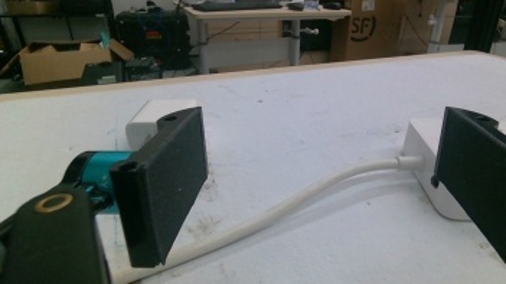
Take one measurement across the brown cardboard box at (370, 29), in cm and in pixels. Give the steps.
Actual size ≈ 59.4 cm
Opposite edges: (333, 27), (399, 31)
Apparent size = √((399 − 333)² + (31 − 27)²) = 66 px
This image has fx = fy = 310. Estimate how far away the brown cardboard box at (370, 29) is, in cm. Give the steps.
Depth = focal length × actual size ÷ apparent size = 310 × 59.4 ÷ 66 = 279.0 cm
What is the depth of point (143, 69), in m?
1.539
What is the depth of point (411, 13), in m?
2.749
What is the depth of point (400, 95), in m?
0.389
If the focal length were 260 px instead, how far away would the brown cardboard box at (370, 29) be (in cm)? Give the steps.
Depth = focal length × actual size ÷ apparent size = 260 × 59.4 ÷ 66 = 234.0 cm
